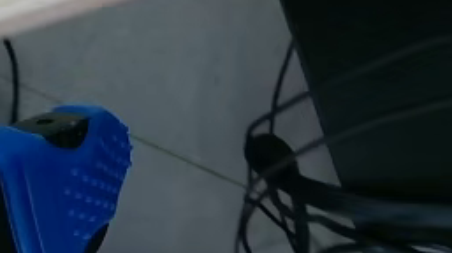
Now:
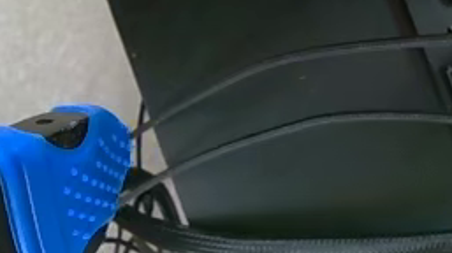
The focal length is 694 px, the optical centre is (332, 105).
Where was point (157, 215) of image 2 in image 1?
[312, 177]
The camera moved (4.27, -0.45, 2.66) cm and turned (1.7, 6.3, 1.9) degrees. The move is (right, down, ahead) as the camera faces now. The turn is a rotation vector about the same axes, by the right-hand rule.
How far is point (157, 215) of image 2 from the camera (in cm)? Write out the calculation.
Match in image 1: (312, 177)
Lens distortion: small
Without the rotation = (312, 177) rotated by (-1.7, -6.3, -1.9) degrees = (238, 201)
Parallax in x = 238 - 157 = 81 px
Pixels from centre = 238 - 332 = -94 px
Depth = (focal length × move right - pixels from centre × move ahead) / parallax = (694 × 4.27 - (-94) × 2.66) / 81 = (2963.38 - (-250.04)) / 81 = 3213.42 / 81 = 39.7 cm
